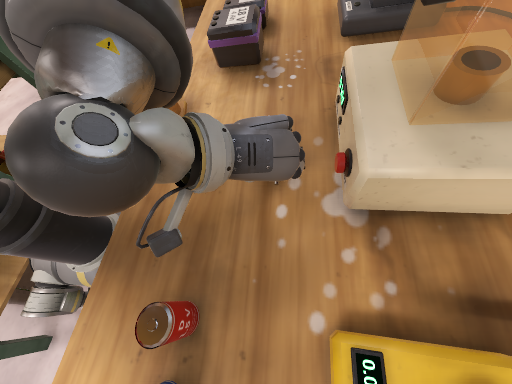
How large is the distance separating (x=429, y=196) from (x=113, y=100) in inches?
10.11

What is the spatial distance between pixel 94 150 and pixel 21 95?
3.575 meters

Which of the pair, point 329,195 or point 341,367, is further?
point 329,195

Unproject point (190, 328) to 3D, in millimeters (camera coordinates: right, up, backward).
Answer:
(-65, -136, -209)

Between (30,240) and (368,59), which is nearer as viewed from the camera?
(368,59)

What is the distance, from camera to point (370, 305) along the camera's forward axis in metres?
0.207

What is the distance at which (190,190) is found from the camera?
186 millimetres

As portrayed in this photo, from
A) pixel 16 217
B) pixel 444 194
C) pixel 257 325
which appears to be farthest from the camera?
pixel 16 217

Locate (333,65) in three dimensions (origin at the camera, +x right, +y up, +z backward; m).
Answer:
(0.136, 0.222, -0.369)

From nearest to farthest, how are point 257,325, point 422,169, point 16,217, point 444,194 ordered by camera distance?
point 422,169 → point 444,194 → point 257,325 → point 16,217

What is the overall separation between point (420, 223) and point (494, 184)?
0.256 ft

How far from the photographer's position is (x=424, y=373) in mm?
158

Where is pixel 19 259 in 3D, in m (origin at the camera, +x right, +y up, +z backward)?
(-1.156, -0.330, -1.027)

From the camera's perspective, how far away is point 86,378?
0.727ft

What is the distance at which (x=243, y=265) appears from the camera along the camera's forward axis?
24.5 cm

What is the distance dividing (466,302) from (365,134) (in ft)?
0.597

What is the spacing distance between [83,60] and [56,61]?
1.3 cm

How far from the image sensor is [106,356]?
227mm

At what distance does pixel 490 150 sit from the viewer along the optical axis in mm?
163

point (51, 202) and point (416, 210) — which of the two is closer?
point (51, 202)

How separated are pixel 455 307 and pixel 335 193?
152 millimetres

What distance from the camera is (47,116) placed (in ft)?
0.322

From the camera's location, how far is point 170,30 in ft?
0.453
